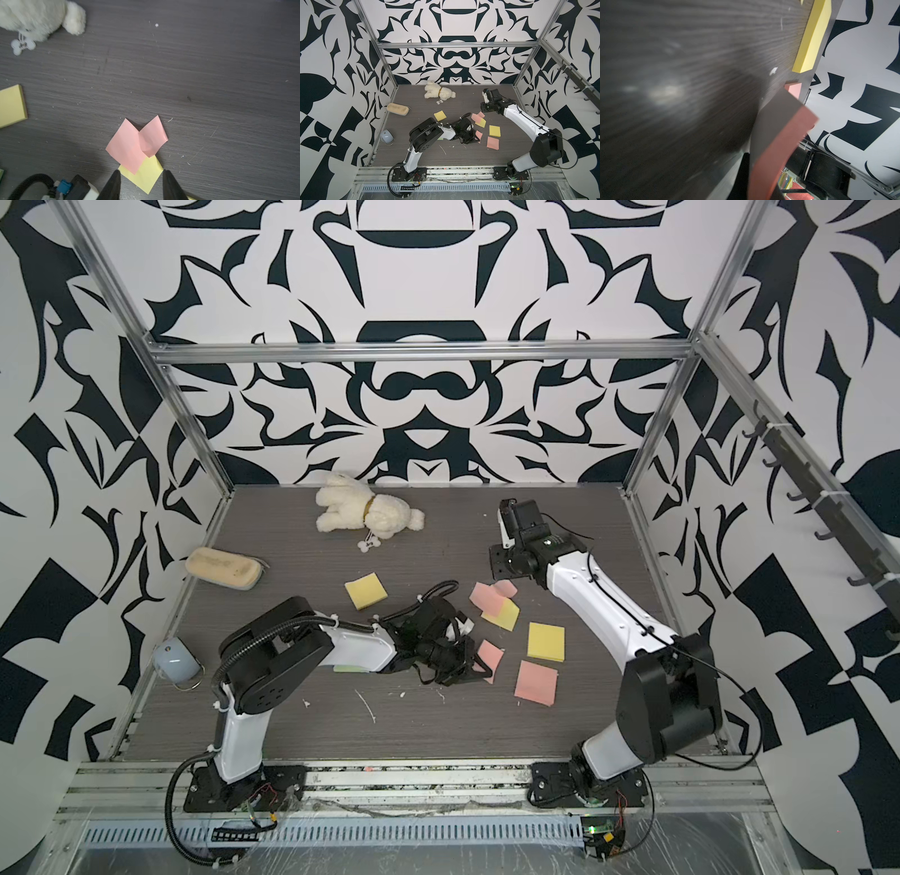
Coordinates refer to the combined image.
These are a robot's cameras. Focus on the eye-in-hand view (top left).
Input: Robot, how far forward along the gripper's axis is the loose yellow paper page at pixel (145, 178) from your fingertips? (Unit: centimeters)
Output: 9.1
Input: From the end effector's own viewpoint, up or down to point at the loose yellow paper page at pixel (145, 178)?
Output: down
Input: How far should you strafe to line up with the loose yellow paper page at pixel (145, 178)? (Unit: centimeters) Use signs: + is right.
Output: 0.2
